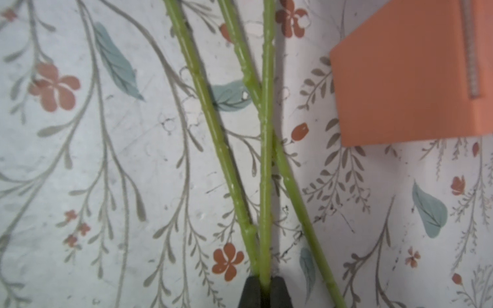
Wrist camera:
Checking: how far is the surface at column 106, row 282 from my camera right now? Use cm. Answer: Approx. 8.7 centimeters.
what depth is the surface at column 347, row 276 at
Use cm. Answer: Approx. 10.5 centimeters.
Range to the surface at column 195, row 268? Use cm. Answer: Approx. 9.2 centimeters.
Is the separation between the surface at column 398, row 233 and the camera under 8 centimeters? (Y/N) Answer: N.
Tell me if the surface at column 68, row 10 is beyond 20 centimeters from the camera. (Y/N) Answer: N.
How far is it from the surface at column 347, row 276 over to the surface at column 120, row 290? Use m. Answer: Approx. 0.101 meters.
